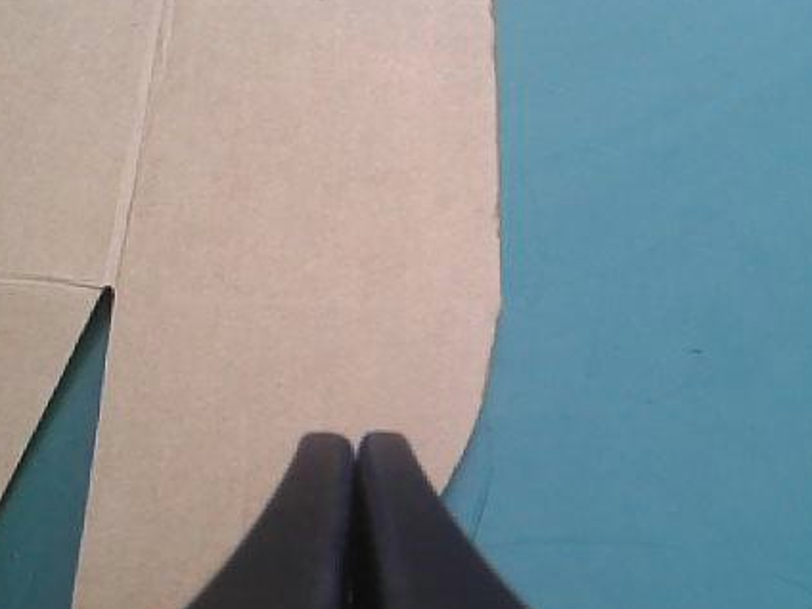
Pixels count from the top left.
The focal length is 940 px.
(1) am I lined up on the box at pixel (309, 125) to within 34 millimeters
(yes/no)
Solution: yes
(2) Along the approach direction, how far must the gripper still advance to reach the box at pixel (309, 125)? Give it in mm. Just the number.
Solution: 150
